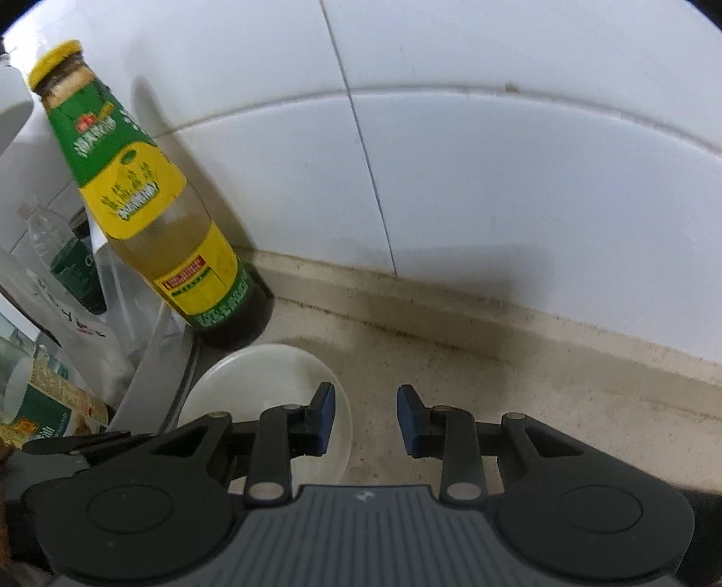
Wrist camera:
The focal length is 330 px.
- From where this photo was taken, how far away is the tiled wall at pixel x=497, y=181 in meters?
= 0.131
- the spot at x=159, y=208 vs the spot at x=373, y=368, which is further away
= spot at x=373, y=368
- Say the depth of the spot at x=145, y=356. (in meters)
= 0.211
- Could you estimate how far the spot at x=371, y=263 is from the camera in meters?
= 0.224
- The spot at x=189, y=316 or the spot at x=507, y=229: which one is farther away from the camera?
= spot at x=189, y=316
- how far away is the spot at x=504, y=372 from the camera in this shot
(in meters)
= 0.210
- Report the point-to-point distance between the tiled wall at pixel x=497, y=181 and the spot at x=145, y=356. (in meters)
= 0.252
